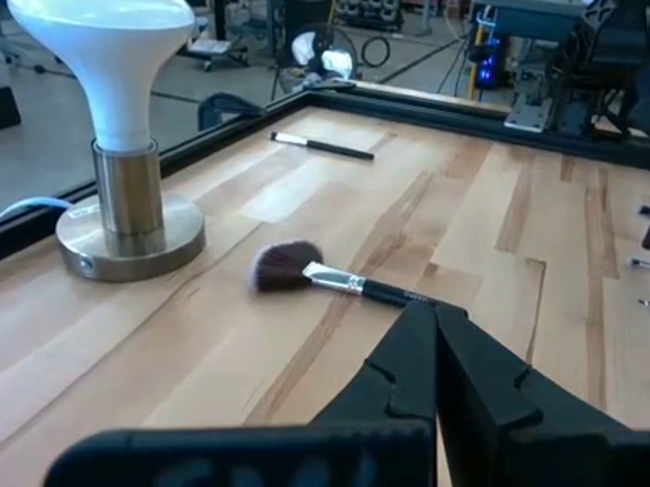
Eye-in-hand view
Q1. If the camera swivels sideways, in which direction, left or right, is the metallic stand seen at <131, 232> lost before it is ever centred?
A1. Right.

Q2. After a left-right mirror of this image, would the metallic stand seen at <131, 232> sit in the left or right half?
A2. Right.

